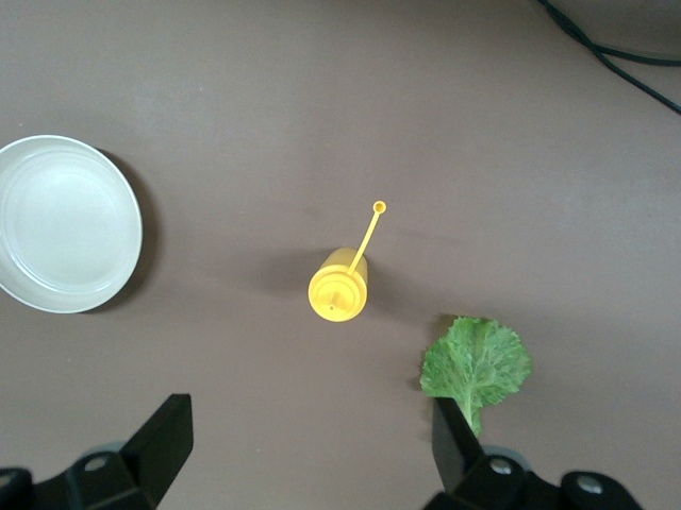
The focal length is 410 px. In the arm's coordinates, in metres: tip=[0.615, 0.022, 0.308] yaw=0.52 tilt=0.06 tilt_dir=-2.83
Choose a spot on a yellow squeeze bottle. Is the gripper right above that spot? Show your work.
Yellow squeeze bottle: pixel (336, 292)
Going straight down, the gripper lands at: (338, 312)
Offset right in the picture ≈ -0.001 m
Offset up in the picture ≈ 0.017 m
Picture right, in the arm's axes = (cos(yaw), sin(yaw)) = (cos(0.52), sin(0.52)) = (0.868, 0.497)
Picture up, in the arm's axes = (-sin(yaw), cos(yaw)) = (-0.497, 0.868)
Move = offset right × picture right + offset up × picture up = -0.001 × (0.868, 0.497) + 0.017 × (-0.497, 0.868) = (-0.009, 0.014) m
Target = tip + move = (0.615, 0.022) + (-0.009, 0.014) = (0.606, 0.036) m
Distance to move = √((-0.009)² + 0.014²) = 0.017 m
Lined up (within 0.02 m)? 0.017 < 0.02, so yes
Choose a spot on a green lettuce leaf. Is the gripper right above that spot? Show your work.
Green lettuce leaf: pixel (479, 363)
Going straight down, the gripper lands at: (338, 312)
Offset right in the picture ≈ 0.148 m
Offset up in the picture ≈ -0.092 m
Picture right, in the arm's axes = (cos(yaw), sin(yaw)) = (cos(0.52), sin(0.52)) = (0.868, 0.497)
Picture up, in the arm's axes = (-sin(yaw), cos(yaw)) = (-0.497, 0.868)
Move = offset right × picture right + offset up × picture up = 0.148 × (0.868, 0.497) + (-0.092) × (-0.497, 0.868) = (0.174, -0.006) m
Target = tip + move = (0.615, 0.022) + (0.174, -0.006) = (0.789, 0.016) m
Distance to move = √(0.174² + (-0.006)²) = 0.174 m
Lined up (within 0.02 m)? 0.174 ≥ 0.02, so no
